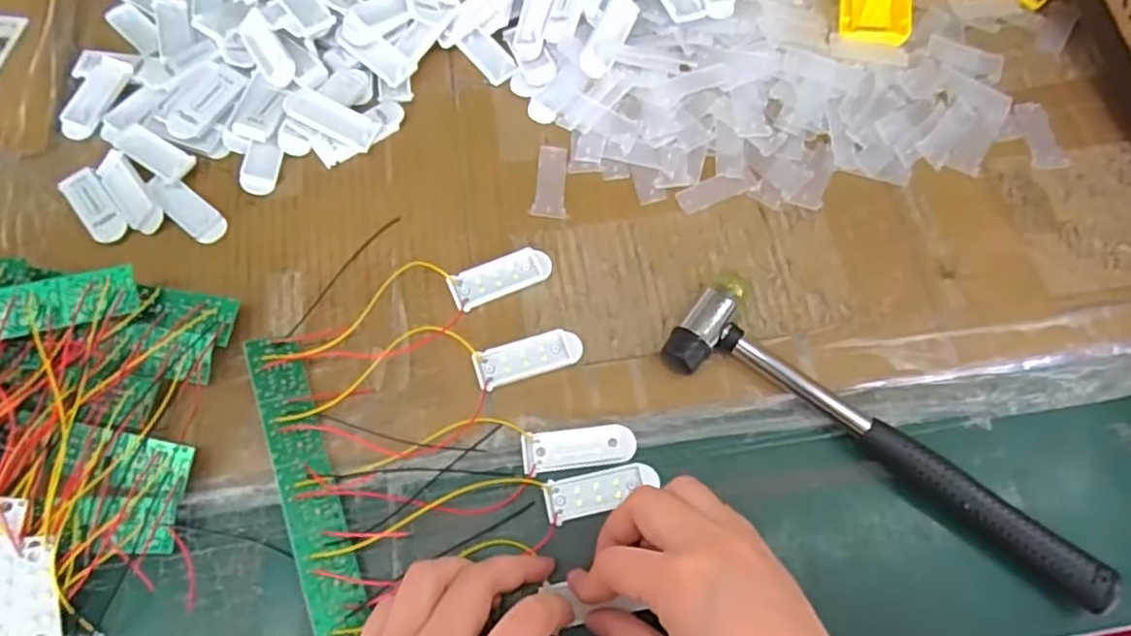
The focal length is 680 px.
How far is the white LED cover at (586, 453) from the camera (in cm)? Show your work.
Endpoints: (521, 455), (637, 442)
Actual size ≈ 6.0 cm
Apparent size = sqrt((637 - 521)^2 + (455 - 442)^2) = 117 px
Distance = focal length * actual size / apparent size = 680 * 6.0 / 117 = 34.9 cm
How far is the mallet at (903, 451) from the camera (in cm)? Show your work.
Endpoints: (679, 322), (1120, 577)
Actual size ≈ 26.2 cm
Apparent size = sqrt((1120 - 679)^2 + (577 - 322)^2) = 509 px
Distance = focal length * actual size / apparent size = 680 * 26.2 / 509 = 35.0 cm
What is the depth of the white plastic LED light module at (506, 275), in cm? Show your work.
Endpoints: (452, 296), (550, 257)
Actual size ≈ 5.9 cm
Apparent size = sqrt((550 - 452)^2 + (296 - 257)^2) = 105 px
Distance = focal length * actual size / apparent size = 680 * 5.9 / 105 = 38.2 cm
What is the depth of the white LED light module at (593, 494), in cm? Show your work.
Endpoints: (545, 505), (660, 480)
Actual size ≈ 6.0 cm
Apparent size = sqrt((660 - 545)^2 + (505 - 480)^2) = 118 px
Distance = focal length * actual size / apparent size = 680 * 6.0 / 118 = 34.6 cm
